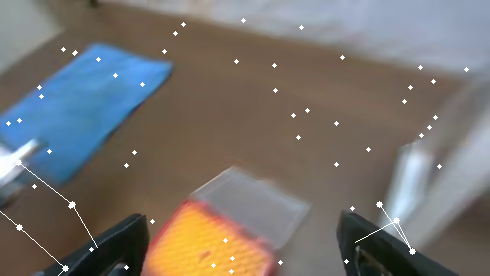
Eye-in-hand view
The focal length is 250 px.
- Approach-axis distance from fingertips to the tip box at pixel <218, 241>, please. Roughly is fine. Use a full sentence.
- The fingertips would come level with the tip box at pixel <218, 241> after a forward move of 112 mm.
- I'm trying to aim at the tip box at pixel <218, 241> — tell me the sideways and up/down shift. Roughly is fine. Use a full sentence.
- Lining up the fingers on the tip box at pixel <218, 241> means moving them 29 mm left and 151 mm down.
